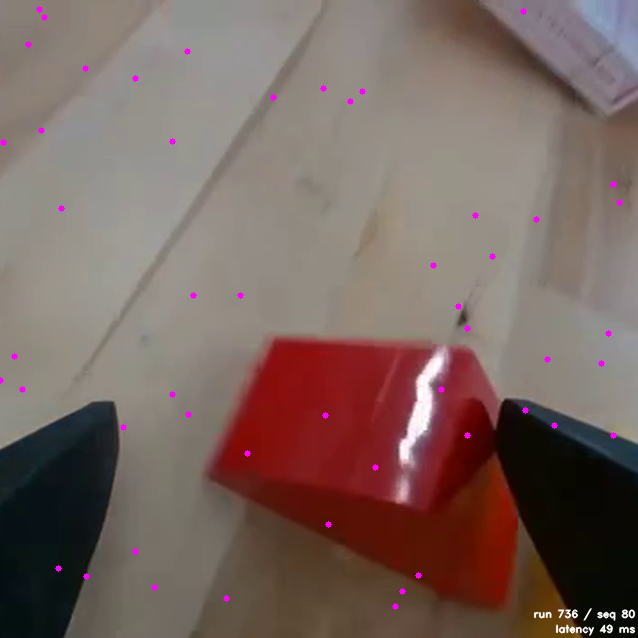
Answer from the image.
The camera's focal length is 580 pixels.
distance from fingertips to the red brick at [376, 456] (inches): 0.6
